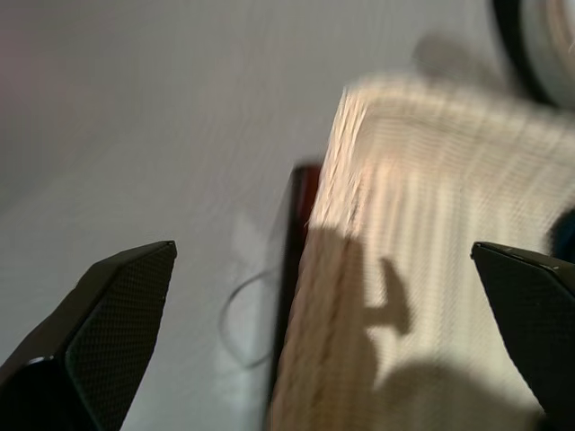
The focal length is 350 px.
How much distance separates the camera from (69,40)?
0.793 m

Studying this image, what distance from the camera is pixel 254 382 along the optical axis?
1.878ft

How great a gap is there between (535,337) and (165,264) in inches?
3.79

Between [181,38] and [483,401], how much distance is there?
2.683 ft

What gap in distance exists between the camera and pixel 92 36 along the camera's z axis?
78.9 cm

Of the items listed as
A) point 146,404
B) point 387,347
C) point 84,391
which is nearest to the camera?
point 84,391

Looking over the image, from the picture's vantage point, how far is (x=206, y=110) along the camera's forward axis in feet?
2.296

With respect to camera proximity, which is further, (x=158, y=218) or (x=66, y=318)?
(x=158, y=218)

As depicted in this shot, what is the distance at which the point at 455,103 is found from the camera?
20.9 centimetres

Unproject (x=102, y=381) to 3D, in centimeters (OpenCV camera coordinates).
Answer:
(-3.6, 3.3, 7.0)

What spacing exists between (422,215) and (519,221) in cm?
7.1

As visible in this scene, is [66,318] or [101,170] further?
[101,170]

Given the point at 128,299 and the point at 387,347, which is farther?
the point at 387,347

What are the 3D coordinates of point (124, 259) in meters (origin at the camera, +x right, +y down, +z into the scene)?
(-0.039, 0.010, 0.085)

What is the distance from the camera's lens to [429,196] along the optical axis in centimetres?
25.2

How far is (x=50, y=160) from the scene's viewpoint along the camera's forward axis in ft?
2.326

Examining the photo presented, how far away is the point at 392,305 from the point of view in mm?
243

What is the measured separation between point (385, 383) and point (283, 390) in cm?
8.1

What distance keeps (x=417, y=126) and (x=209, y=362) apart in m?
0.514

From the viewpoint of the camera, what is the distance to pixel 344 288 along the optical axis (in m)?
0.242

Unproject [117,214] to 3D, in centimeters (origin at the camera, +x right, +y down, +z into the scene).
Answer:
(-31.6, -0.9, 66.2)

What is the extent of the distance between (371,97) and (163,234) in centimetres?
52.5

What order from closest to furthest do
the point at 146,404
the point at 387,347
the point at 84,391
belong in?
the point at 84,391, the point at 387,347, the point at 146,404
